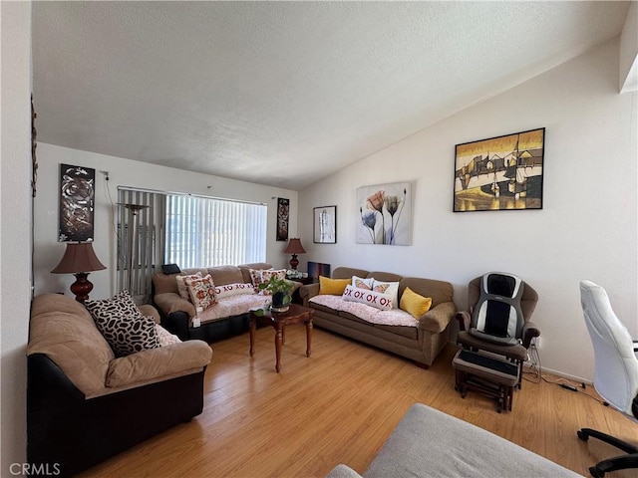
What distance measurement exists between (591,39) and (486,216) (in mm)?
1744

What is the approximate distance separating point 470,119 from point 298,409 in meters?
3.66

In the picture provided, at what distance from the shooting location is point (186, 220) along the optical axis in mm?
3707

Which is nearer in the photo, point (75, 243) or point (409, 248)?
point (75, 243)

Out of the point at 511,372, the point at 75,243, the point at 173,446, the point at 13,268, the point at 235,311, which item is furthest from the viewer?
the point at 235,311

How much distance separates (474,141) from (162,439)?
408 cm

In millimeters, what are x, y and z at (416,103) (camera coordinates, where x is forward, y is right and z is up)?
(2760, 1090, 1526)

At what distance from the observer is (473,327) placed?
2637 millimetres

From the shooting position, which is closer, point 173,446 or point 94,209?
point 173,446

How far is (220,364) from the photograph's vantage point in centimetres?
258

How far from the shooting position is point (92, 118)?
227 cm

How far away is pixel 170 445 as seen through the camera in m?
1.59

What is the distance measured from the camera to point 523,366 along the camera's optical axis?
2.68 m

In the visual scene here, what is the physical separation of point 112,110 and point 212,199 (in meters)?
1.86

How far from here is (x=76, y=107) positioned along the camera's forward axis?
2.11 m

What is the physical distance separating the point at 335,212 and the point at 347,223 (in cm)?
34

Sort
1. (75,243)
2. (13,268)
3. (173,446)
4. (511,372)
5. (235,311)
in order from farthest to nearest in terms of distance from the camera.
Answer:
1. (235,311)
2. (75,243)
3. (511,372)
4. (173,446)
5. (13,268)

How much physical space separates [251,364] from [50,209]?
8.74 ft

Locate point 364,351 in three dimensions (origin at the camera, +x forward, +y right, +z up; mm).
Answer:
(2992, 552, -1364)

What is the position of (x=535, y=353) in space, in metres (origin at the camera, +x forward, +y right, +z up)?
(2.62, 2.31, -1.21)

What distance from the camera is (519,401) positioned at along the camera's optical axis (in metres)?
2.11

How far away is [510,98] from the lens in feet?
9.12

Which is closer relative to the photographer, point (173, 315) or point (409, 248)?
point (173, 315)
